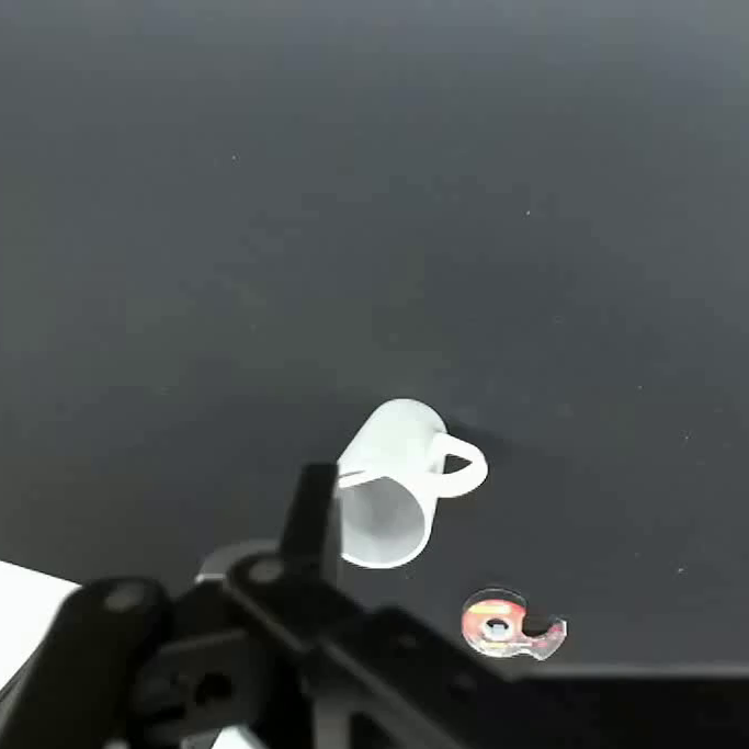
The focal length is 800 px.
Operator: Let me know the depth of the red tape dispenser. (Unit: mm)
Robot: 731 mm
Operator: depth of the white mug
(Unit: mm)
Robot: 553 mm
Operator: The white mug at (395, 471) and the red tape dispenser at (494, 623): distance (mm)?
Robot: 251 mm
